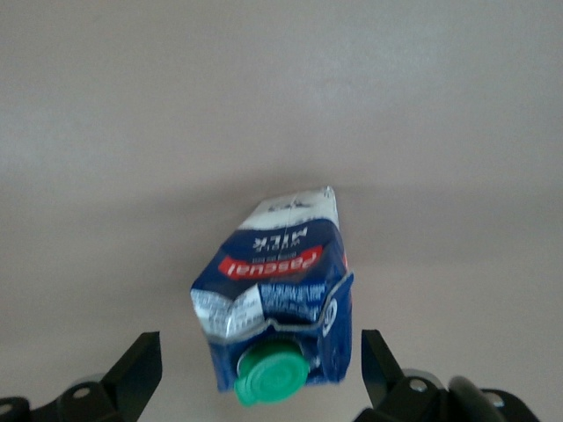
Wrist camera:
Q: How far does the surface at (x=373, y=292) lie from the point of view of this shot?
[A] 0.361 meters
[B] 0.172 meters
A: A
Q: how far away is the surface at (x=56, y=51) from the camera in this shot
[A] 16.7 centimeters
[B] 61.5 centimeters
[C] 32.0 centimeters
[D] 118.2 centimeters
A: C
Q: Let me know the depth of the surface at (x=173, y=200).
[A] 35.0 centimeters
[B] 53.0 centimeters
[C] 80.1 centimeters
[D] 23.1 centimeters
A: A
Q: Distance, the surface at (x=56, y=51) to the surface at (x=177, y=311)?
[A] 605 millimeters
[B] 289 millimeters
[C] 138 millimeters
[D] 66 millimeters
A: B
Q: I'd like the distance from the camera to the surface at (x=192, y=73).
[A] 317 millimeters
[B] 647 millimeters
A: A
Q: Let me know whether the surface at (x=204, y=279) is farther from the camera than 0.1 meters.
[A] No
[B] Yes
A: B
